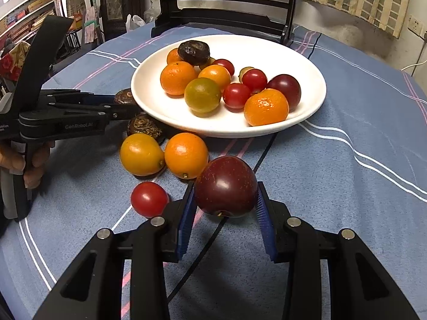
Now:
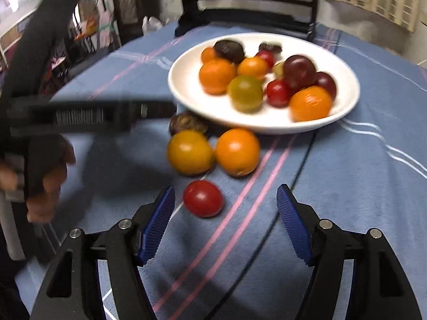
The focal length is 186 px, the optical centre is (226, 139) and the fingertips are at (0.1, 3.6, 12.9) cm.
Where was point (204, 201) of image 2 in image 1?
[149, 202]
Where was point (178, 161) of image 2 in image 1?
[127, 162]
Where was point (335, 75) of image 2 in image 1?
[299, 78]
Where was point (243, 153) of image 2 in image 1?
[189, 157]
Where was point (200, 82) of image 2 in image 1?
[161, 84]
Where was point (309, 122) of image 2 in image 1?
[264, 126]
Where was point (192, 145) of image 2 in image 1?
[141, 148]
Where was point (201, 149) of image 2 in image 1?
[150, 152]
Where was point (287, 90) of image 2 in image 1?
[245, 93]
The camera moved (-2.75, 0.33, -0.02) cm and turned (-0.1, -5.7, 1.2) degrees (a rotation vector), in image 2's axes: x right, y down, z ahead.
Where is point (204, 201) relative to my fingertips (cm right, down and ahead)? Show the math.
Same point in image 1: (149, 202)
Lens distortion: too large to triangulate
Depth: about 12.6 cm
Right of the camera = (x - centre x) * depth / focal length = (204 - 226) * 12.6 / 186 = -1.5 cm
Down from the camera = (y - centre y) * depth / focal length = (201 - 139) * 12.6 / 186 = 4.2 cm
Offset = (right, down, depth) - fingertips = (-1.5, 4.2, 12.6) - (0.1, 3.6, 12.9) = (-1.6, 0.6, -0.3) cm
Would the fingertips close on that exact spot? yes
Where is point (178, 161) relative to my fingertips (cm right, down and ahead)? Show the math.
Same point in image 1: (127, 162)
Lens distortion: too large to triangulate
Depth: about 14.4 cm
Right of the camera = (x - centre x) * depth / focal length = (178 - 226) * 14.4 / 186 = -3.7 cm
Down from the camera = (y - centre y) * depth / focal length = (161 - 139) * 14.4 / 186 = 1.7 cm
Offset = (right, down, depth) - fingertips = (-3.7, 1.7, 14.4) - (0.1, 3.6, 12.9) = (-3.8, -1.9, 1.5) cm
Would the fingertips close on that exact spot? no
